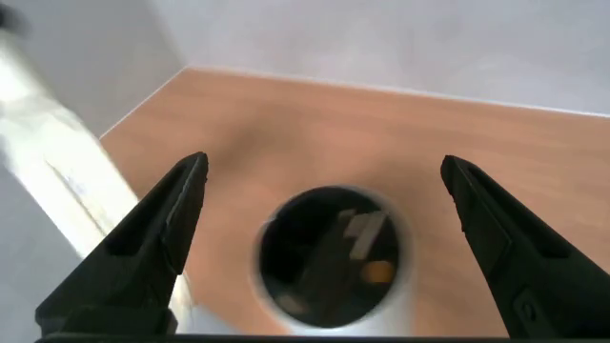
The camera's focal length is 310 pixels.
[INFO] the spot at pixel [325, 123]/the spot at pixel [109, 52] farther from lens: The spot at pixel [109, 52].
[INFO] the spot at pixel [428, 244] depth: 47.9 centimetres.
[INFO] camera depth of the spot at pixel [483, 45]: 54.2 centimetres.
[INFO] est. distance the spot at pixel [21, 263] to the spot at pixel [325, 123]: 88.5 centimetres.
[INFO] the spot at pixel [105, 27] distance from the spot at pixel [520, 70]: 100.5 centimetres.
